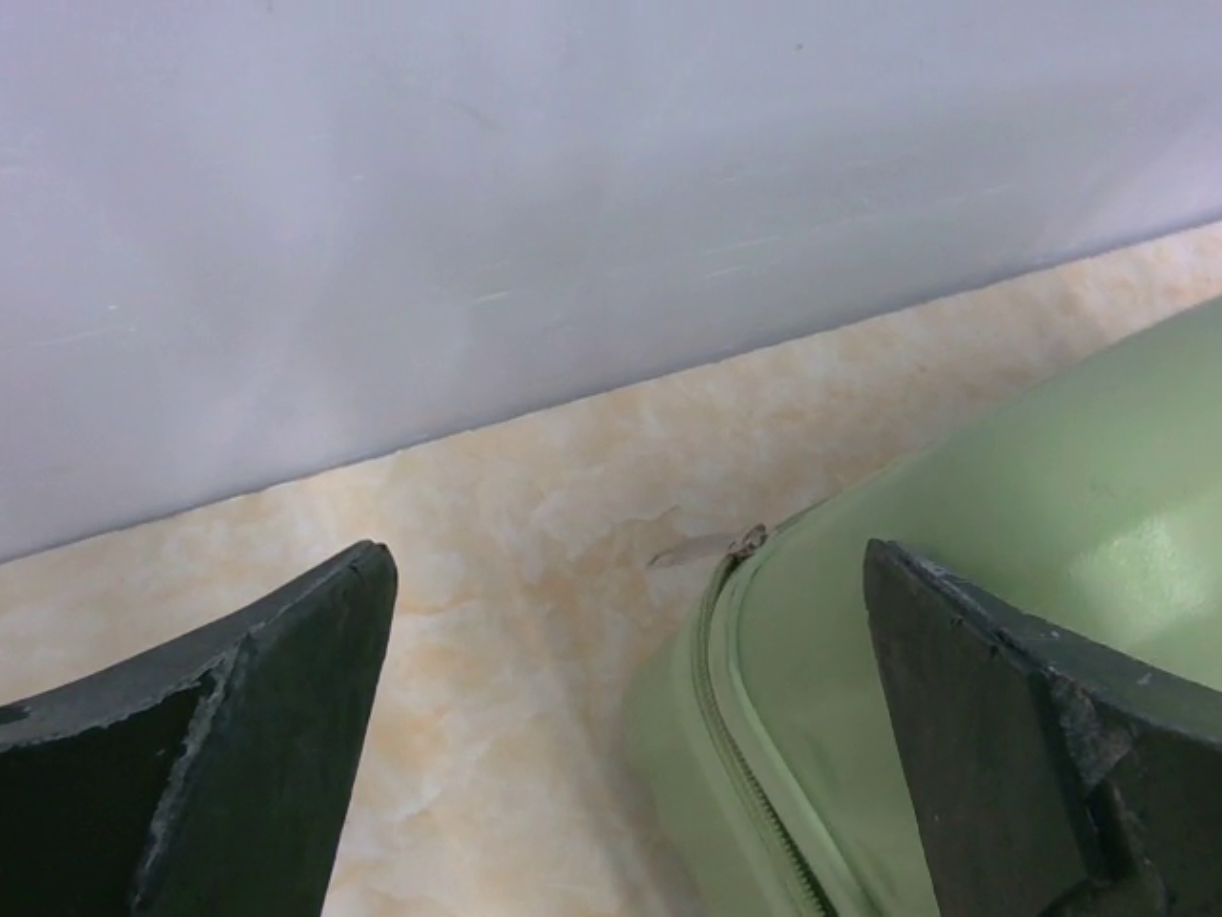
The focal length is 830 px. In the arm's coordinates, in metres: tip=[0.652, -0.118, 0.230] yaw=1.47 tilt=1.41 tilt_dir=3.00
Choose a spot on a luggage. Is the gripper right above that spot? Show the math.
Luggage: at (1175, 501)
Where the gripper would land: (498, 766)
Gap right in the image: about 0.080 m
Gap up in the image: about 0.002 m
Image right, in the arm's axes = (cos(yaw), sin(yaw)) = (cos(1.47), sin(1.47)) = (0.101, 0.995)
Image up, in the arm's axes = (-sin(yaw), cos(yaw)) = (-0.995, 0.101)
Move = gap right * image right + gap up * image up = 0.080 * (0.101, 0.995) + 0.002 * (-0.995, 0.101) = (0.006, 0.080) m
Target = tip + move = (0.652, -0.118) + (0.006, 0.080) = (0.658, -0.038) m
Distance to move = sqrt(0.006^2 + 0.080^2) = 0.080 m
Lined up (within 0.02 m)? 0.080 >= 0.02, so no
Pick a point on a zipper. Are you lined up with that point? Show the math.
Zipper: at (737, 772)
Where the gripper would land: (498, 766)
Gap right in the image: about 0.033 m
Gap up in the image: about -0.028 m
Image right, in the arm's axes = (cos(yaw), sin(yaw)) = (cos(1.47), sin(1.47)) = (0.101, 0.995)
Image up, in the arm's axes = (-sin(yaw), cos(yaw)) = (-0.995, 0.101)
Move = gap right * image right + gap up * image up = 0.033 * (0.101, 0.995) + (-0.028) * (-0.995, 0.101) = (0.031, 0.030) m
Target = tip + move = (0.652, -0.118) + (0.031, 0.030) = (0.683, -0.088) m
Distance to move = sqrt(0.031^2 + 0.030^2) = 0.043 m
Lined up (within 0.02 m)? 0.043 >= 0.02, so no
